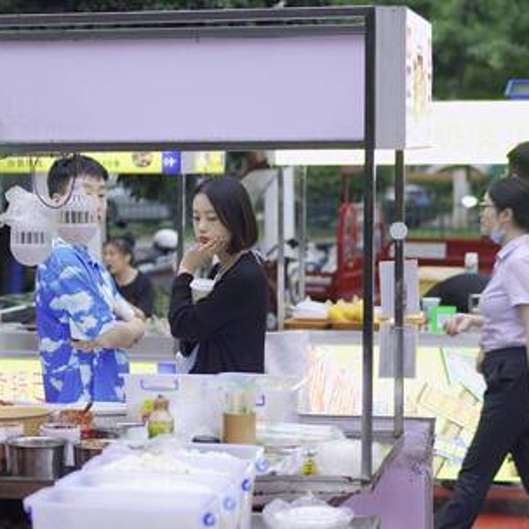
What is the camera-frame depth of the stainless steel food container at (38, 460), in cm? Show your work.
Opposite edges: (5, 458), (64, 458)
True size across the view ≈ 18.2 cm
Size in pixels = 64 − 5 = 59 px
Focal length ≈ 1430 px
Depth = focal length × true size ÷ size in pixels = 1430 × 18.2 ÷ 59 = 441.1 cm
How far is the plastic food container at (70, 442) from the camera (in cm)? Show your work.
Opposite edges: (65, 423), (65, 466)
True size across the view ≈ 13.9 cm
Size in pixels = 466 − 423 = 43 px
Depth = focal length × true size ÷ size in pixels = 1430 × 13.9 ÷ 43 = 462.3 cm
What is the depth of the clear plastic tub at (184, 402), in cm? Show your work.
Opposite edges: (126, 404), (221, 405)
True size across the view ≈ 30.4 cm
Size in pixels = √((221 − 126)² + (405 − 404)²) = 95 px
Depth = focal length × true size ÷ size in pixels = 1430 × 30.4 ÷ 95 = 457.6 cm
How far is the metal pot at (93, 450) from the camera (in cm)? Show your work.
Opposite edges: (74, 465), (109, 440)
True size across the view ≈ 13.4 cm
Size in pixels = √((109 − 74)² + (465 − 440)²) = 43 px
Depth = focal length × true size ÷ size in pixels = 1430 × 13.4 ÷ 43 = 445.6 cm
